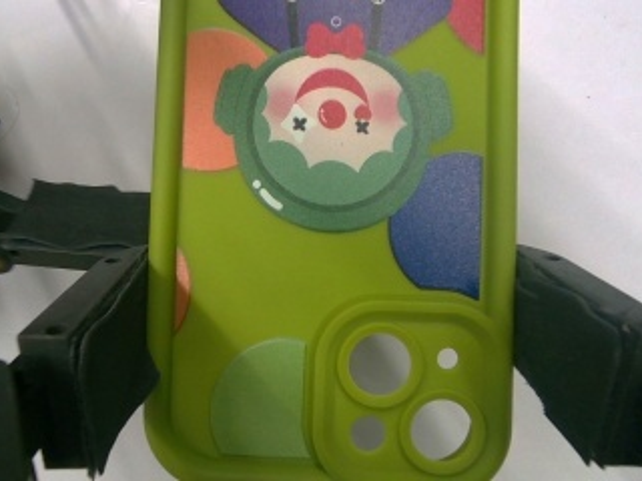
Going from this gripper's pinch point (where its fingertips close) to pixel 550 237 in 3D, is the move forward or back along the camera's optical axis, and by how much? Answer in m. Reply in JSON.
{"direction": "forward", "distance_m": 0.050}

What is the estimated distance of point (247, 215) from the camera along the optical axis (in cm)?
8.3

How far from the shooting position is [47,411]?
58 millimetres

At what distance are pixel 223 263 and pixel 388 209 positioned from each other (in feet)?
0.108

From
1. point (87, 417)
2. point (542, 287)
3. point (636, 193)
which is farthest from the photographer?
point (636, 193)

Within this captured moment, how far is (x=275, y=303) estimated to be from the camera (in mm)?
83

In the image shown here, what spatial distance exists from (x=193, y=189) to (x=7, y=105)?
198mm

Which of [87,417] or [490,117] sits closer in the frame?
[87,417]

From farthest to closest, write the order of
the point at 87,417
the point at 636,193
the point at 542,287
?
the point at 636,193 → the point at 542,287 → the point at 87,417

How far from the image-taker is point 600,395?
0.067 m

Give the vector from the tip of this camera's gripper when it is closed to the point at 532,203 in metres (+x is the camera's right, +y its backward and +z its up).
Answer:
(0.078, -0.055, 0.020)

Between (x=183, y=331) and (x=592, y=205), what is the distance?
0.501ft

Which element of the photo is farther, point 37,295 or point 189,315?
point 37,295

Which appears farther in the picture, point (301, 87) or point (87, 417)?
point (301, 87)

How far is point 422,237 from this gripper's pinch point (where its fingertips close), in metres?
0.035

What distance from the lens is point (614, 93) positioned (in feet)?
0.593

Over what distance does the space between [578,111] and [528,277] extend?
0.421 feet

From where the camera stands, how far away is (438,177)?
84 mm

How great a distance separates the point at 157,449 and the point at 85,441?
0.025 metres

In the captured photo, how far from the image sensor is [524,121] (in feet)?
0.590

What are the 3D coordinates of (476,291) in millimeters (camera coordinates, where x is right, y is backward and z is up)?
(29, -85, -10)

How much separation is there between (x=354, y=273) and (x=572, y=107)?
0.480ft

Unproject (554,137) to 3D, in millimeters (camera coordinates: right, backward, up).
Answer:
(90, -176, 40)

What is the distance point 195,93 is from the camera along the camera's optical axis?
0.268 feet

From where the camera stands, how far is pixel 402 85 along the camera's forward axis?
0.083 metres

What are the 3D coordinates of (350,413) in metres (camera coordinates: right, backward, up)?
(0.005, -0.083, -0.033)

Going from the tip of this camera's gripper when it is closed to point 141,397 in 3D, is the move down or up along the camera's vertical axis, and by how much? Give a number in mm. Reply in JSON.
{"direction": "down", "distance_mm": 22}
